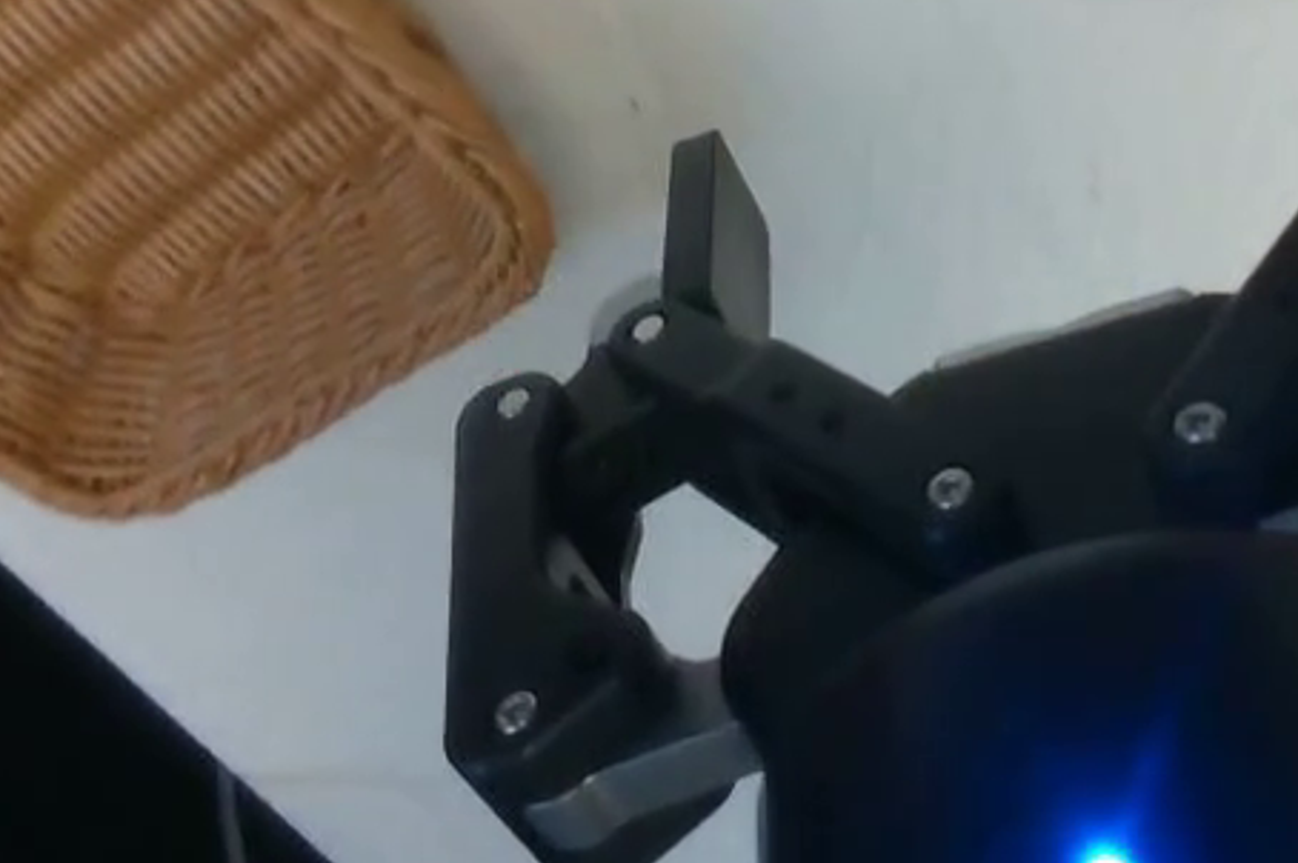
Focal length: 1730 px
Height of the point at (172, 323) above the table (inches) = 0.7
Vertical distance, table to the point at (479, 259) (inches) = 2.5
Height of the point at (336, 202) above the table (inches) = 0.6
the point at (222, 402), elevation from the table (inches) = 1.9
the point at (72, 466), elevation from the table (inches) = 2.2
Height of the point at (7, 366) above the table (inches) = 1.6
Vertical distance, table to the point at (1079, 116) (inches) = 0.0
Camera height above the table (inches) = 15.7
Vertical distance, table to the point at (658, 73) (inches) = 0.0
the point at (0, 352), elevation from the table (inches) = 1.5
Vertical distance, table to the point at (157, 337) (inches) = 0.8
